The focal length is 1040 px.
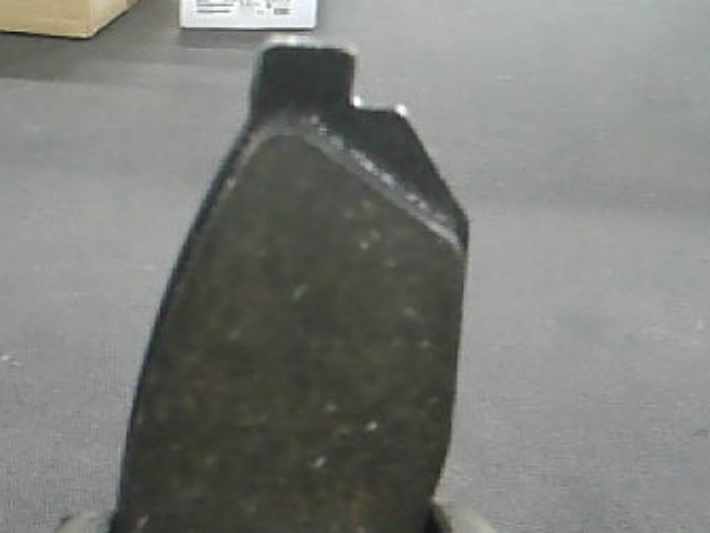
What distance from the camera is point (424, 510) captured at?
0.120 metres

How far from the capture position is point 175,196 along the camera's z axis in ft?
2.448

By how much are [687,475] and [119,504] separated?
0.438 m

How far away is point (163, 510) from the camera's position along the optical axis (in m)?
0.117

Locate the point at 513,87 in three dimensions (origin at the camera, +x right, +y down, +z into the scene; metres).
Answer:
(0.137, -0.157, 0.946)

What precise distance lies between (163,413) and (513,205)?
0.650 metres

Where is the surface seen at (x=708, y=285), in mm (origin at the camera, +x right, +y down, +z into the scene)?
(215, 12, 662)

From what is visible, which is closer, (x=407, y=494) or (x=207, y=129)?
(x=407, y=494)

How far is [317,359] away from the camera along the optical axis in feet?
0.385

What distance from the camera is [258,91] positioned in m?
0.116

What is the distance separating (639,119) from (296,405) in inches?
32.26

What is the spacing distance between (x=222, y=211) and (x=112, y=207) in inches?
24.96

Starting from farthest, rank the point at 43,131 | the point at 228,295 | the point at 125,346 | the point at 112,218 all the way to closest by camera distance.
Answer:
the point at 43,131 → the point at 112,218 → the point at 125,346 → the point at 228,295

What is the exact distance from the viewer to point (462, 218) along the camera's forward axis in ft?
0.396

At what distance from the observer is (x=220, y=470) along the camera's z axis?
117 mm

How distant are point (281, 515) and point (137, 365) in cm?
46.1

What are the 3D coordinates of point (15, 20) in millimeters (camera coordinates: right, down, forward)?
(-338, -246, 1036)

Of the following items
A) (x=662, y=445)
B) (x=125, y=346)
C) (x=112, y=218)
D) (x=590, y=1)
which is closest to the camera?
(x=662, y=445)

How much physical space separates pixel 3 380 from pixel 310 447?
473 millimetres

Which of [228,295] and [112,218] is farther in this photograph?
[112,218]

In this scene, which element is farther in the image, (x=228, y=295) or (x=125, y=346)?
(x=125, y=346)

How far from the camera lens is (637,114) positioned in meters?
0.898

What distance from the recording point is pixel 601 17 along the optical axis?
1.112 metres
